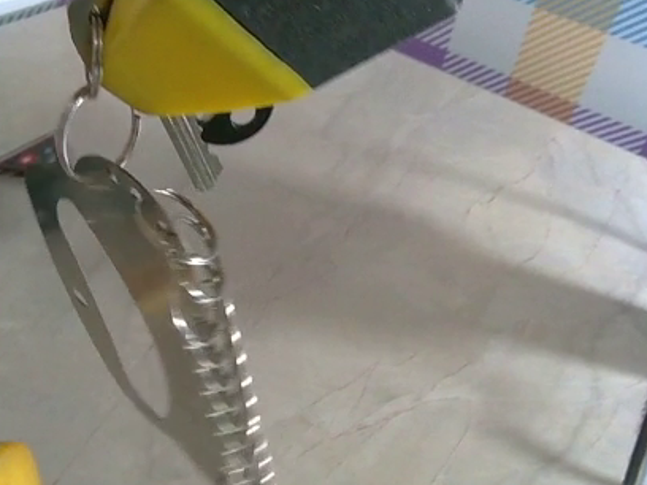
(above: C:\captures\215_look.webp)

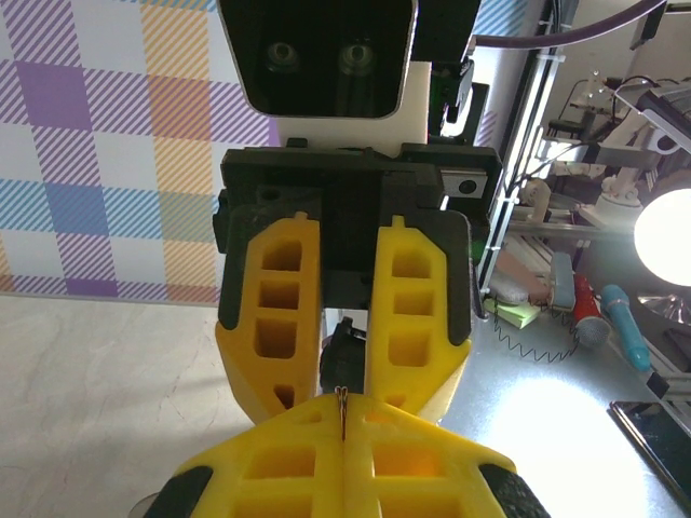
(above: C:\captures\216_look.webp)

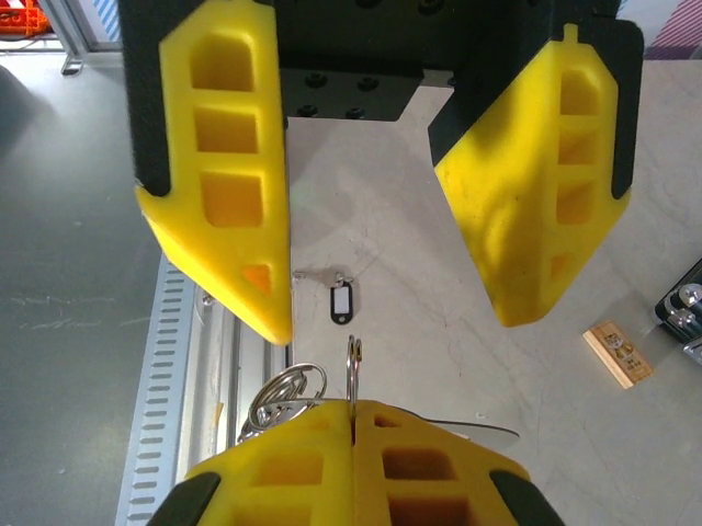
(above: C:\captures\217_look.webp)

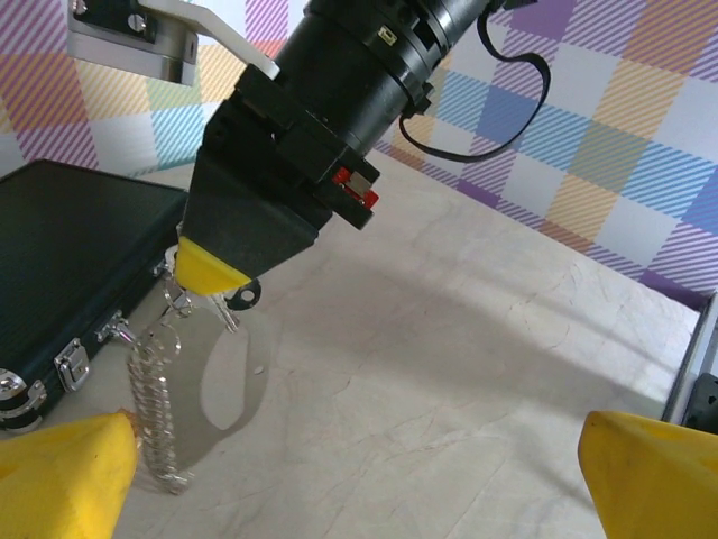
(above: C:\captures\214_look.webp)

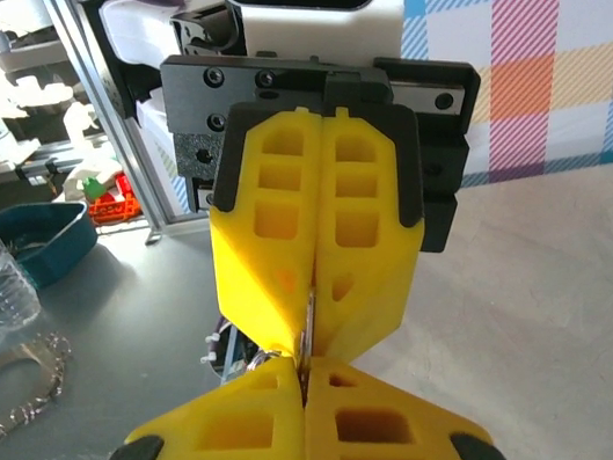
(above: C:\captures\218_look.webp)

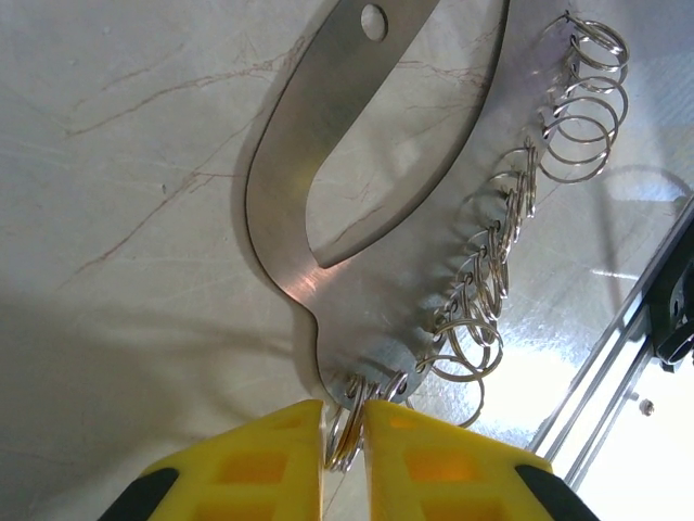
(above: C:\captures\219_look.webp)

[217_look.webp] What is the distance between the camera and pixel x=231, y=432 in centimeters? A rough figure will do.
about 37 centimeters
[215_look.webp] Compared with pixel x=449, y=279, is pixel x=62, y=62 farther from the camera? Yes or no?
yes
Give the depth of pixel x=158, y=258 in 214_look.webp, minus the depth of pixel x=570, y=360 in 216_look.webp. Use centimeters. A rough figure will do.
-22 centimeters
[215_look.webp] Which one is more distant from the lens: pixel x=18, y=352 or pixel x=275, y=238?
pixel x=275, y=238
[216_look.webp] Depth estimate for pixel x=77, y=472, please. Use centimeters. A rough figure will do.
about 43 centimeters
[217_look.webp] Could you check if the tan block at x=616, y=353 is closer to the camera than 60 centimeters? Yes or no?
yes
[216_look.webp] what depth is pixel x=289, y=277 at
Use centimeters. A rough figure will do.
about 11 centimeters
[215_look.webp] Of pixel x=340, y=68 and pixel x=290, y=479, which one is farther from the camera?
pixel x=290, y=479
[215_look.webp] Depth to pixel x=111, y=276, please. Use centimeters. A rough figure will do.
about 43 centimeters
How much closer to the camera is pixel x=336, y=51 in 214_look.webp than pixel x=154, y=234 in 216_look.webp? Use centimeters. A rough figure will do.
55 centimeters
